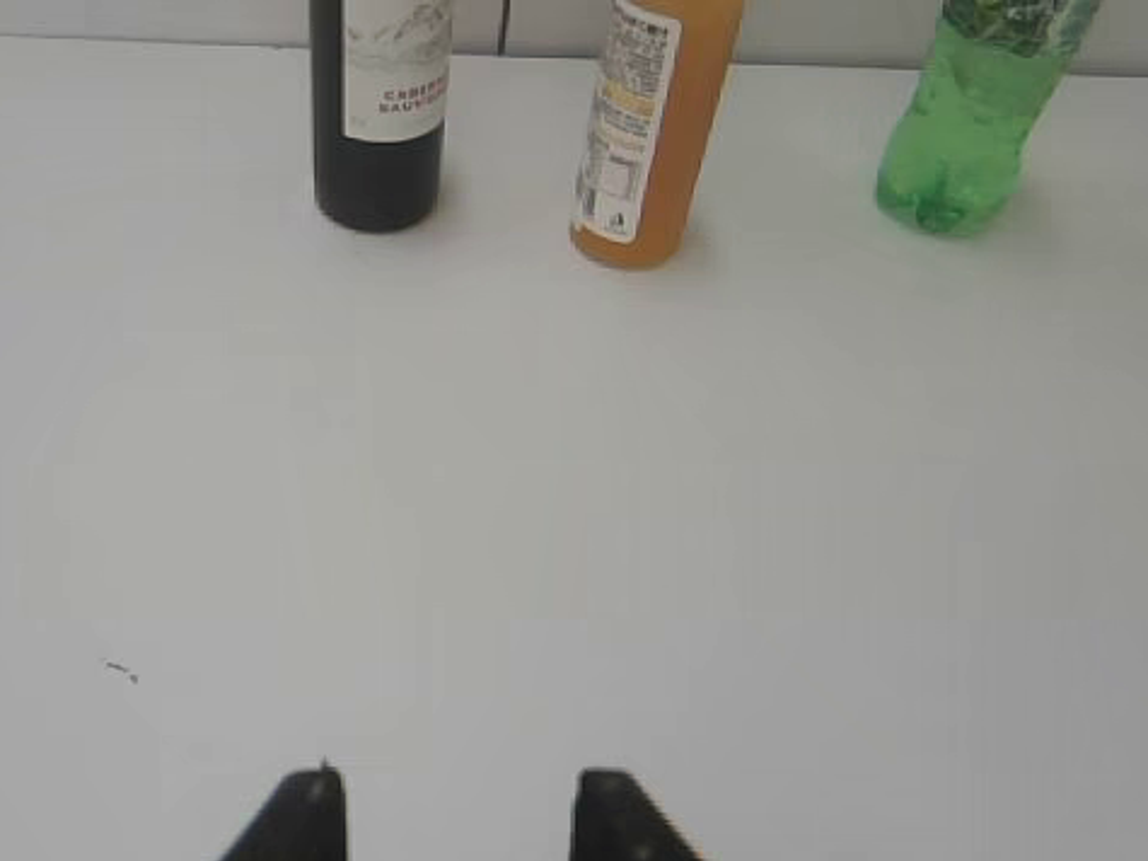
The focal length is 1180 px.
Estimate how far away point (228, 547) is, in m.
0.414
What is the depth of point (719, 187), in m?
0.581
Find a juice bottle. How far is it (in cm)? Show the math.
Position in the image: (651, 134)
Endpoints: (588, 116), (707, 140)
Span in the image = sqrt((707 - 588)^2 + (140 - 116)^2) = 121 px
Real span ≈ 4.9 cm
Distance = focal length * real span / span in the image = 1180 * 4.9 / 121 = 47.8 cm
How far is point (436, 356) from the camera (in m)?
0.486
